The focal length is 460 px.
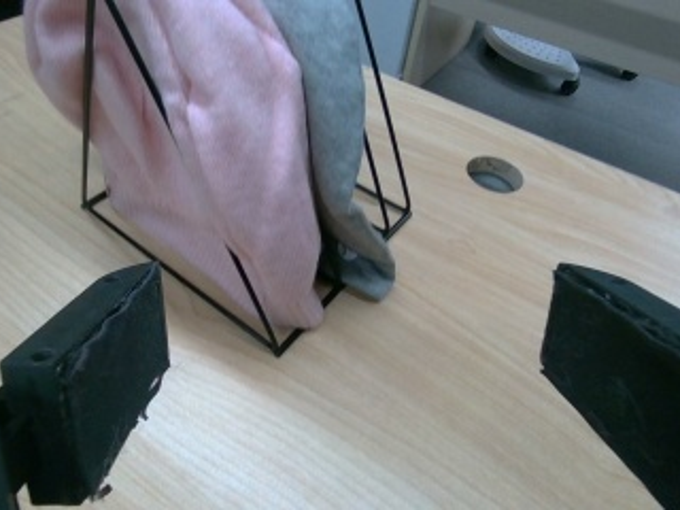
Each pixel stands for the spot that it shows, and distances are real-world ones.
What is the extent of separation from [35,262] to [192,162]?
0.18 meters

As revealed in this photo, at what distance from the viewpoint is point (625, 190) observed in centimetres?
41.5

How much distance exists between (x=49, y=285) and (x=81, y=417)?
0.878 ft

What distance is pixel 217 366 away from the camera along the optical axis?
0.861 feet

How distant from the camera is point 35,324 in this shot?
0.869 ft

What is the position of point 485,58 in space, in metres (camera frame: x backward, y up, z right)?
(-1.820, 0.763, 0.561)

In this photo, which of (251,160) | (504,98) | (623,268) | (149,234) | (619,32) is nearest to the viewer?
(251,160)

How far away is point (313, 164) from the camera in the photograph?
22.3 cm

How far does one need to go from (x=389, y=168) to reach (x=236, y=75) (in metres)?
0.23

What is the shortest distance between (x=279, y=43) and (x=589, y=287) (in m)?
0.17

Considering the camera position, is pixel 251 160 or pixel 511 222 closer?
pixel 251 160

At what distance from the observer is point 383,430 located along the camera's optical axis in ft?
0.82

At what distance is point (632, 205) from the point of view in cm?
40.1

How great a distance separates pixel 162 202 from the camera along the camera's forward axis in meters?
0.28

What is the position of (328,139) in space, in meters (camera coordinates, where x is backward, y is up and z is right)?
(-0.212, 0.053, -0.006)

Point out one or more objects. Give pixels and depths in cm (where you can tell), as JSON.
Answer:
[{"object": "grey hat", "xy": [332, 117], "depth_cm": 20.9}, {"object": "black wire triangular stand", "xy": [185, 287]}, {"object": "pink knit hat", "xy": [207, 149], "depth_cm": 18.6}]

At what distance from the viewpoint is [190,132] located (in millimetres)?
189

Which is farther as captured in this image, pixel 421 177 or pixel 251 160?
pixel 421 177
